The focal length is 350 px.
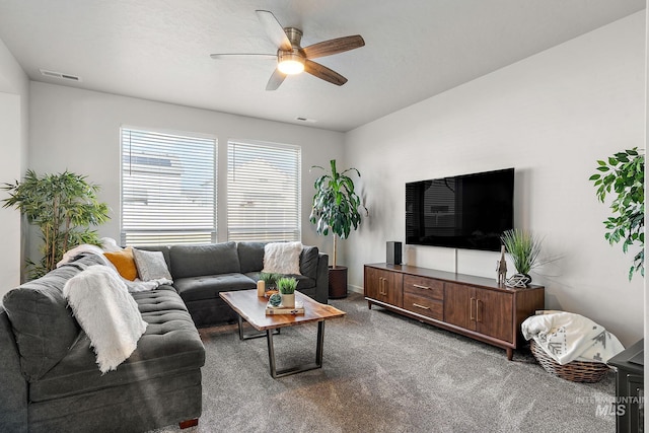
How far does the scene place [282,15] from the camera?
257 centimetres

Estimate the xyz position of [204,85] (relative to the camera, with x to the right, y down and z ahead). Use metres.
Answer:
(-1.39, -1.51, 3.98)

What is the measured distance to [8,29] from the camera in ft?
9.25

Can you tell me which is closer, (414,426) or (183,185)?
(414,426)

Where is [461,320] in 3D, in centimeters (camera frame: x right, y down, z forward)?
(131, 100, 329)

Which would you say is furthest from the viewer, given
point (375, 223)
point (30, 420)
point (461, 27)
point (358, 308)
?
point (375, 223)

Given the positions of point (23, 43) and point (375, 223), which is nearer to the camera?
point (23, 43)

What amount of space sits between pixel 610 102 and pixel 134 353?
3794mm

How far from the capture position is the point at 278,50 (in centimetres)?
264

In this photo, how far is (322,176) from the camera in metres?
5.32

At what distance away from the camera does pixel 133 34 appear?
2865 mm

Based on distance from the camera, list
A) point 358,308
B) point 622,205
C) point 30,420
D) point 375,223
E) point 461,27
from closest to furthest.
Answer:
point 30,420 < point 622,205 < point 461,27 < point 358,308 < point 375,223

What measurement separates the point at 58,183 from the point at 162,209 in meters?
1.32

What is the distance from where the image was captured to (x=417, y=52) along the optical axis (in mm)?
3180

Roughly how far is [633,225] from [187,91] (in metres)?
4.43

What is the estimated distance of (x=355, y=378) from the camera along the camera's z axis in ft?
8.31

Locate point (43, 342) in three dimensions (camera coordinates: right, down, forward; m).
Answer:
(-1.36, 0.61, 1.67)

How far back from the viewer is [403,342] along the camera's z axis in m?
3.31

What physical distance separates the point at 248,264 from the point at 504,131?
3.47 metres

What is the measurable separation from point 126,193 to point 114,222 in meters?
0.40

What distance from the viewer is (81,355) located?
177 centimetres

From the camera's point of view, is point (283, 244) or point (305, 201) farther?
point (305, 201)

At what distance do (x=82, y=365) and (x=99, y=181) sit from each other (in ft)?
10.4
